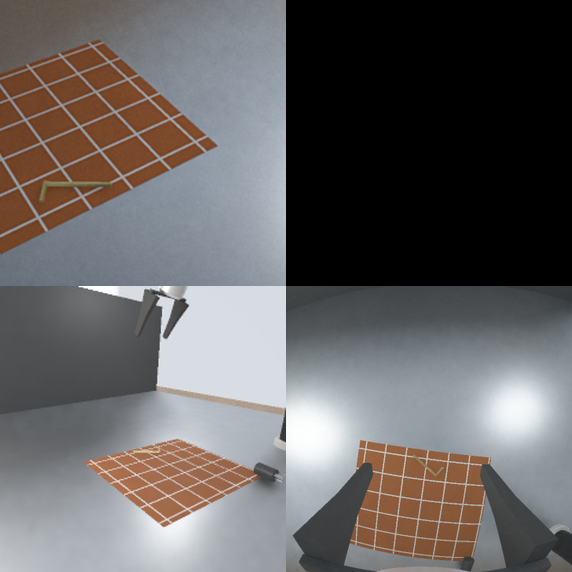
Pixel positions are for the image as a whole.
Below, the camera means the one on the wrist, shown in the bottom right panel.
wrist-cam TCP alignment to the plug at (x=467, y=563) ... 9.8 centimeters right, 34.3 centimeters down
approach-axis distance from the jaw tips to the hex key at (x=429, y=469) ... 23.3 centimeters
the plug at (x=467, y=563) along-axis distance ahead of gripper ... 10.5 centimeters
